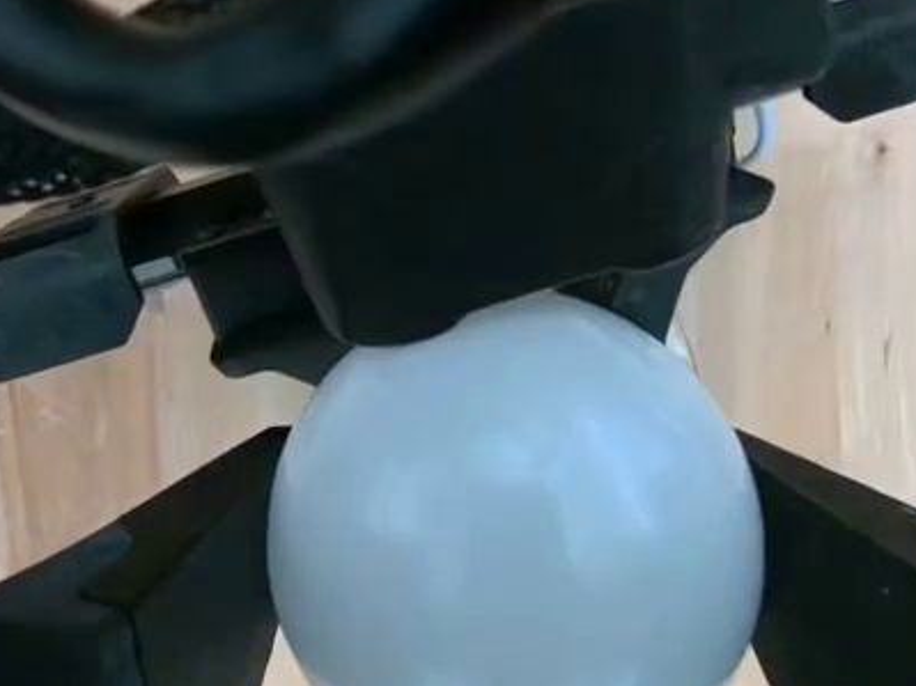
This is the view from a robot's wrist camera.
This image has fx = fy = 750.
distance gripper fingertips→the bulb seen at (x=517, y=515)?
1.3 inches
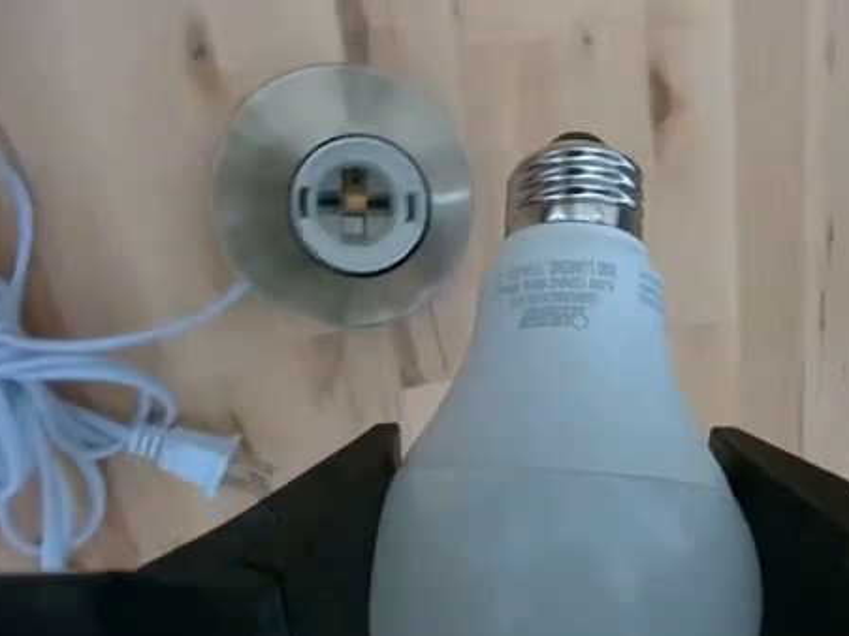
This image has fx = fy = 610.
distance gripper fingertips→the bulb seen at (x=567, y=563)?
1.5 inches
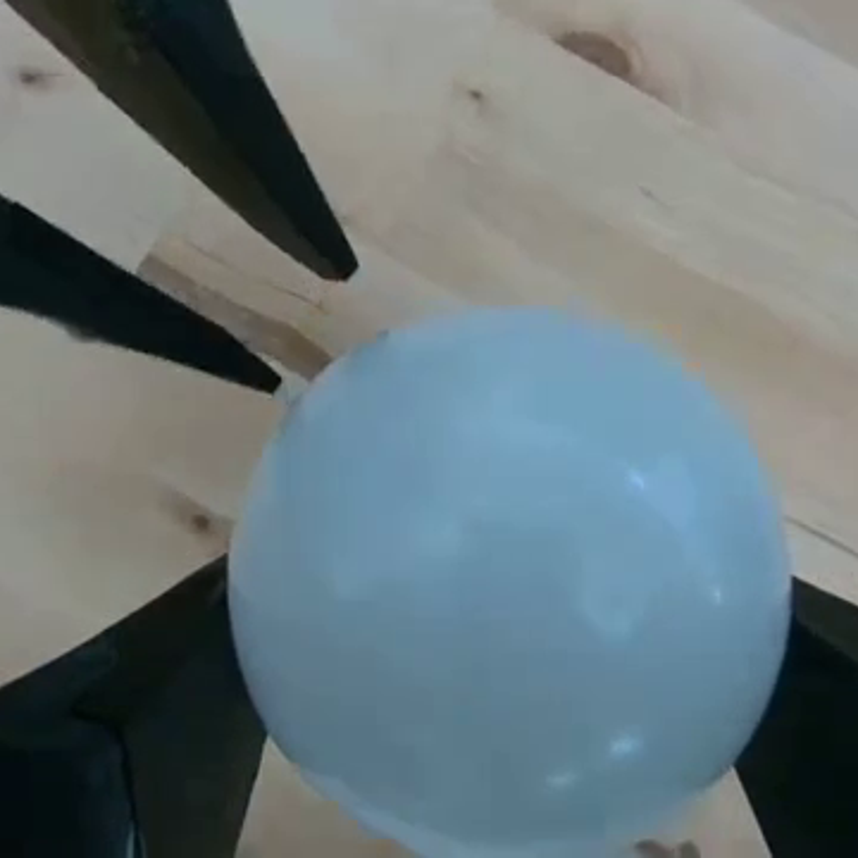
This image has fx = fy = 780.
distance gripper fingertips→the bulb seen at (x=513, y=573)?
1.5 inches
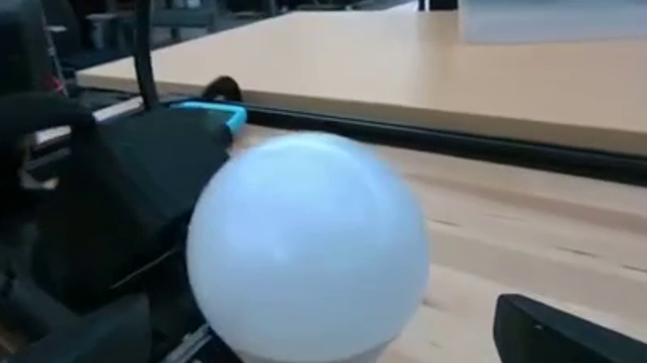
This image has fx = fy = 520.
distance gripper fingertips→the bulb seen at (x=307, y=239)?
0.7 inches
